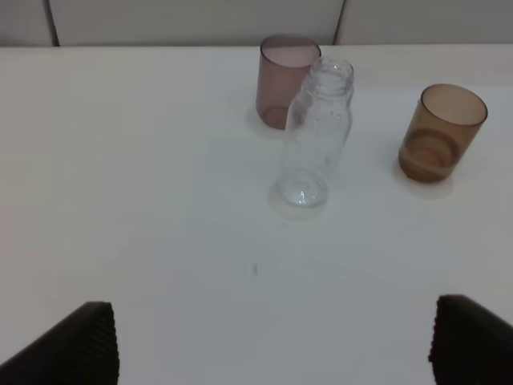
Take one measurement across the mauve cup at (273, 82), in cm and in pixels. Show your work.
Actual span ≈ 10.4 cm
Endpoints: (258, 114), (298, 35)
Span in the image = sqrt((298 - 258)^2 + (114 - 35)^2) = 89 px
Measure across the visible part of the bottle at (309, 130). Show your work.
Actual span ≈ 5.9 cm
Endpoints: (286, 126), (346, 138)
Span in the image = sqrt((346 - 286)^2 + (138 - 126)^2) = 61 px
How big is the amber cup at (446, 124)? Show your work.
Actual span ≈ 10.8 cm
Endpoints: (423, 182), (461, 88)
Span in the image = sqrt((461 - 423)^2 + (182 - 88)^2) = 101 px
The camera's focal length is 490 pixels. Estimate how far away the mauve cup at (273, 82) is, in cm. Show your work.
Depth = focal length * actual span / span in the image = 490 * 10.4 / 89 = 57.3 cm
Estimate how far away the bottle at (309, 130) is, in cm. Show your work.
Depth = focal length * actual span / span in the image = 490 * 5.9 / 61 = 47.4 cm
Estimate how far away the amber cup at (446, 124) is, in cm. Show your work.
Depth = focal length * actual span / span in the image = 490 * 10.8 / 101 = 52.4 cm
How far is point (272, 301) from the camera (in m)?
0.430
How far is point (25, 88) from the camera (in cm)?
60.8
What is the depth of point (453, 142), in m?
0.500
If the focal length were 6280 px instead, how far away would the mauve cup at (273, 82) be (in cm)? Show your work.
Depth = focal length * actual span / span in the image = 6280 * 10.4 / 89 = 733.8 cm
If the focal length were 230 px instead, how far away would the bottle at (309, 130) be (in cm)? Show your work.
Depth = focal length * actual span / span in the image = 230 * 5.9 / 61 = 22.2 cm
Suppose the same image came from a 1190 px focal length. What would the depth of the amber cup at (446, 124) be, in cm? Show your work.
Depth = focal length * actual span / span in the image = 1190 * 10.8 / 101 = 127.2 cm
